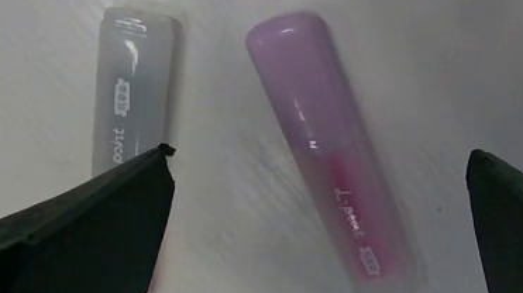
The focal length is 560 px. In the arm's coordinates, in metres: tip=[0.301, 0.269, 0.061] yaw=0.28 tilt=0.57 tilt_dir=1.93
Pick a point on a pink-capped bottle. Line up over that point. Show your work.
Pink-capped bottle: at (291, 47)
Spot straight below the gripper: (326, 122)
Gap right in the picture ≈ -0.011 m
Gap up in the picture ≈ 0.025 m
Picture right, in the arm's axes = (cos(yaw), sin(yaw)) = (cos(0.28), sin(0.28)) = (0.961, 0.276)
Picture up, in the arm's axes = (-sin(yaw), cos(yaw)) = (-0.276, 0.961)
Move = gap right · picture right + gap up · picture up = -0.011 · (0.961, 0.276) + 0.025 · (-0.276, 0.961) = (-0.017, 0.021) m
Goal = tip + move = (0.301, 0.269) + (-0.017, 0.021) = (0.284, 0.290) m
Length of the move = √((-0.017)² + 0.021²) = 0.027 m
Already lined up (within 0.02 m)? 0.027 ≥ 0.02, so no
